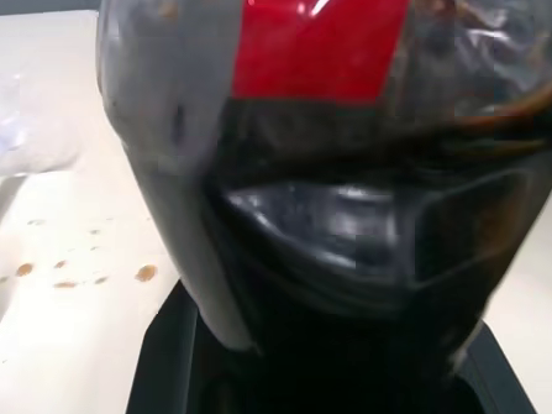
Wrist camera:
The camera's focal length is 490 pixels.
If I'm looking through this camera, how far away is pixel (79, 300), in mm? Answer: 228
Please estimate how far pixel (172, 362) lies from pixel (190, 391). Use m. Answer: 0.005
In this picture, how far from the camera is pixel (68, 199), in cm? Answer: 28.8
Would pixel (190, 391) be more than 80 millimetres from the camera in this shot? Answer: nope
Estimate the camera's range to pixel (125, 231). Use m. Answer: 0.262
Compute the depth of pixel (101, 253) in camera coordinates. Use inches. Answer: 9.9
